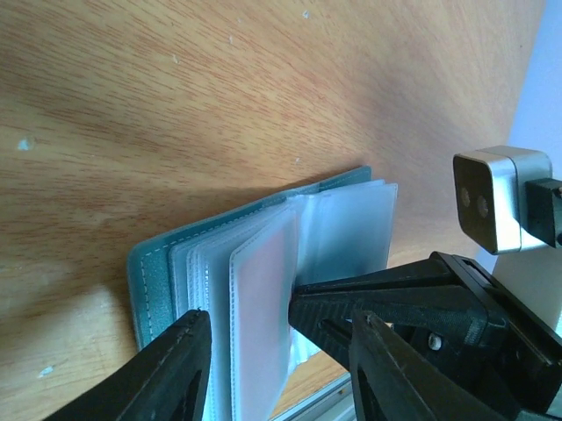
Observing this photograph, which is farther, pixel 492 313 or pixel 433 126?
pixel 433 126

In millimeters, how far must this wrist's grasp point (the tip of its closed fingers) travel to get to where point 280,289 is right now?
52

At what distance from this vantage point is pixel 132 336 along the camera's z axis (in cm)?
11.1

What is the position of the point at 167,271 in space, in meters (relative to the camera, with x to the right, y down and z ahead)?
(-0.034, 0.020, 0.106)

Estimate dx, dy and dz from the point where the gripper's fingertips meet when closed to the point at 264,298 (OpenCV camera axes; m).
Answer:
(-0.006, 0.001, 0.036)

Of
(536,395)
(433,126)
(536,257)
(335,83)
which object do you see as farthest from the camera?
(433,126)

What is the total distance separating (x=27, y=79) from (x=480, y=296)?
0.560ft

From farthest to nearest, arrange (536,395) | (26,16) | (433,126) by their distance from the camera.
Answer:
1. (433,126)
2. (536,395)
3. (26,16)

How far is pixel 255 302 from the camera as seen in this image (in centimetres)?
12.4

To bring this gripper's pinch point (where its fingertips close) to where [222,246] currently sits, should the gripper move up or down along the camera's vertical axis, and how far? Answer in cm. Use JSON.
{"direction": "up", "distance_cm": 2.2}

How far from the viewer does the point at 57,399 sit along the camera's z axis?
0.097m

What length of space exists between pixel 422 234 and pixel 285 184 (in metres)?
0.233

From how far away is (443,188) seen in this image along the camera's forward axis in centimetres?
36.2

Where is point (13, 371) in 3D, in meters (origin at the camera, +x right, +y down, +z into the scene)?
(-0.067, 0.042, 0.087)

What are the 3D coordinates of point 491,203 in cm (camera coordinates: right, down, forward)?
(8.6, -0.2, 13.8)

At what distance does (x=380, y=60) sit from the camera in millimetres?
198

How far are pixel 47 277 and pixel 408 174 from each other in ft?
0.825

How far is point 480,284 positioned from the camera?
15.9 centimetres

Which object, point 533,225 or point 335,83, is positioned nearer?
point 533,225

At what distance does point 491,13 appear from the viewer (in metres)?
0.362

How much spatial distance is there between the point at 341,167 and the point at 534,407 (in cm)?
12.8

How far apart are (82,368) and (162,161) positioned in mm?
66

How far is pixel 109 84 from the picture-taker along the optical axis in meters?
0.089

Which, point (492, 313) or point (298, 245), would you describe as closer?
point (492, 313)

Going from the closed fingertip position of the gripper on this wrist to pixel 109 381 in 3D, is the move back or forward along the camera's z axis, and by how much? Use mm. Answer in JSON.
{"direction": "back", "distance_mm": 37}

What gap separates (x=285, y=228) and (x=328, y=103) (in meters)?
0.068

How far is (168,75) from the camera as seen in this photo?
101 mm
